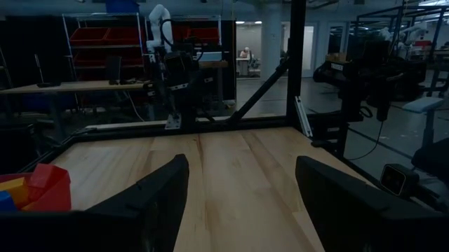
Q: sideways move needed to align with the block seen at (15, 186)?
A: 34.4 cm to the left
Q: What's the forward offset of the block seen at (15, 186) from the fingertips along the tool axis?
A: 20.4 cm
